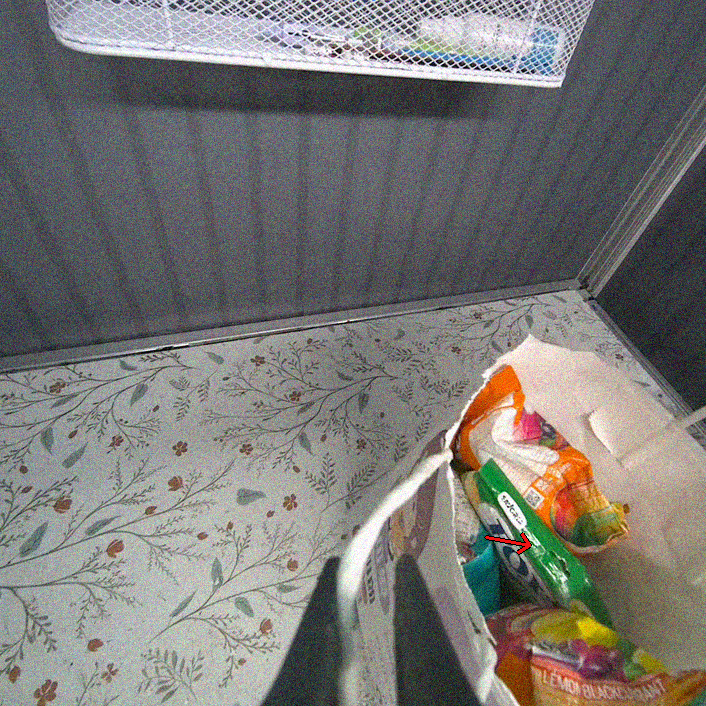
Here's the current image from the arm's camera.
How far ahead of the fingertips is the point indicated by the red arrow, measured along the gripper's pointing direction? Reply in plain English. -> To be level with the point indicated by the red arrow, the gripper must still advance 12.2 centimetres.
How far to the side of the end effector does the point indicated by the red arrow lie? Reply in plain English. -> The off-center distance of the point indicated by the red arrow from the gripper centerline is 11.1 centimetres to the right.
